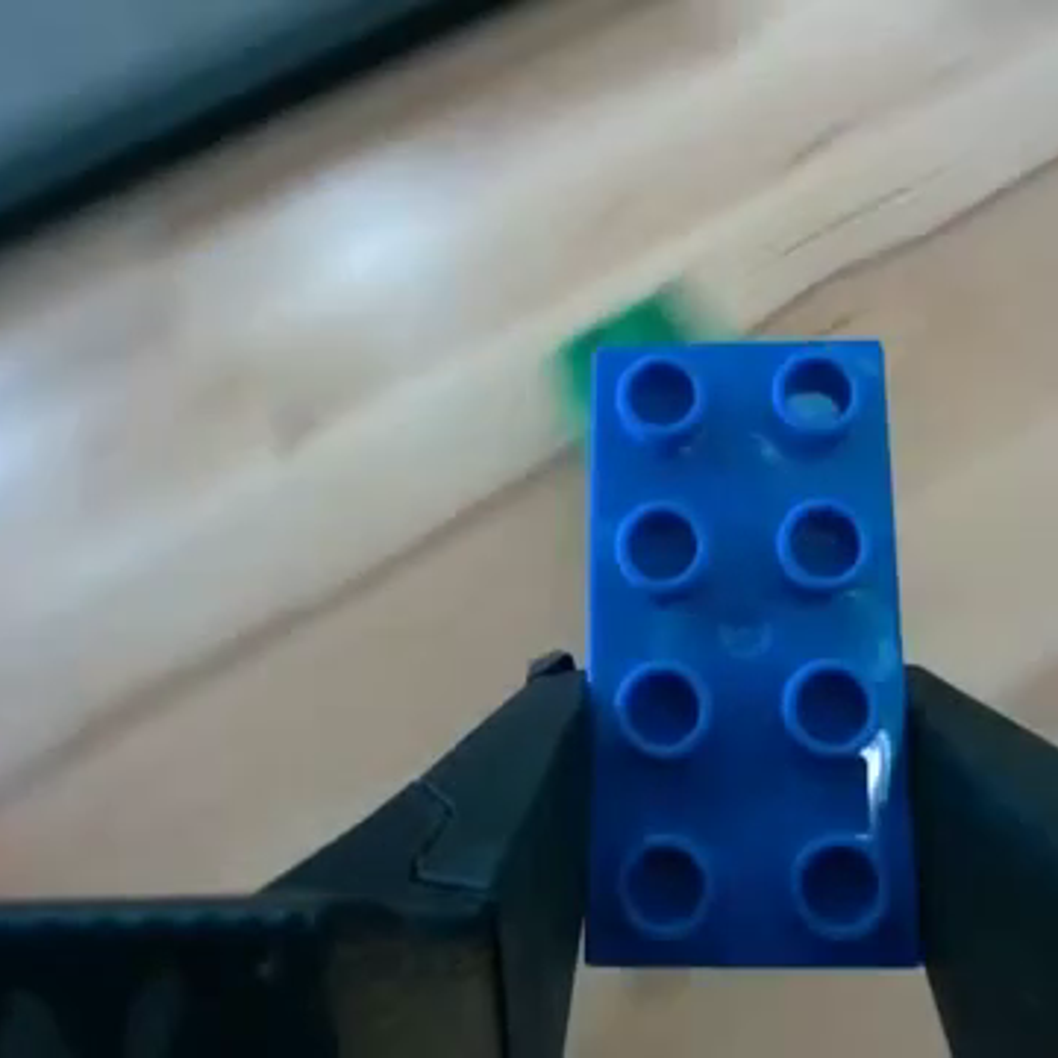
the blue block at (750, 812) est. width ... 31 mm.
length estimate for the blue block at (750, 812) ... 61 mm.
